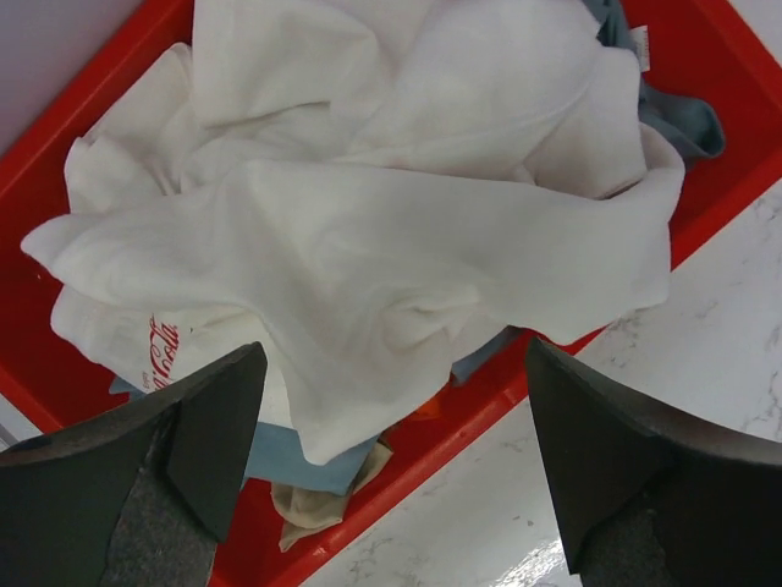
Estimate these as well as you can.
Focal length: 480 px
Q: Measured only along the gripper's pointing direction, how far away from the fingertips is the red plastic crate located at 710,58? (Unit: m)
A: 0.183 m
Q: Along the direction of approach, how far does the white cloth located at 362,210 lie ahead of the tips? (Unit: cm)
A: 6.3 cm
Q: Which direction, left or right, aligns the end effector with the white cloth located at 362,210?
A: left
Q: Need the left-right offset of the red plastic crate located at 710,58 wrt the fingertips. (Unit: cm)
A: 17.2 cm to the right
